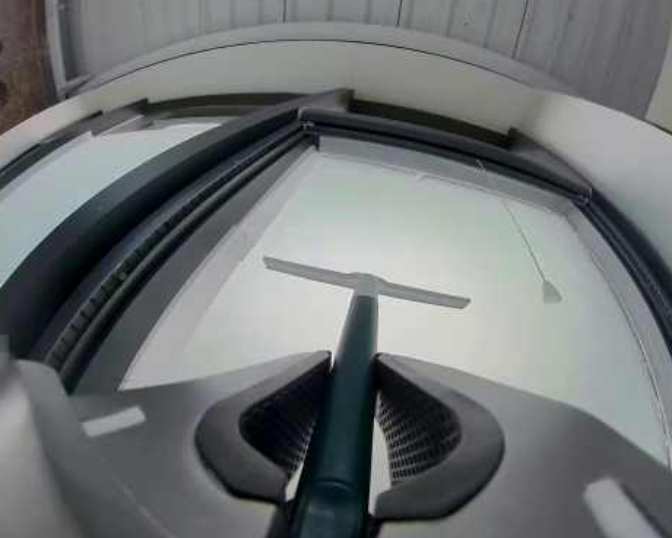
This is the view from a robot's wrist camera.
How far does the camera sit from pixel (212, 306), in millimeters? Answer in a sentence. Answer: Along the camera's viewing axis, pixel (212, 306) is 230mm out.
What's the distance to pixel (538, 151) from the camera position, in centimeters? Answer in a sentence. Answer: Measured from the camera, pixel (538, 151) is 60.0cm away.
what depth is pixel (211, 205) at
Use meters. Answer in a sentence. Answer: The estimated depth of pixel (211, 205) from the camera is 0.254m.
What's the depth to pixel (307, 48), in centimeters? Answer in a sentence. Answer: Measured from the camera, pixel (307, 48) is 81.3cm away.
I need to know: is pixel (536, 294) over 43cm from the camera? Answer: no
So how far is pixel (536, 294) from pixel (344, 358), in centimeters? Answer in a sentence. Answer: The segment joining pixel (536, 294) and pixel (344, 358) has a length of 33.3cm.
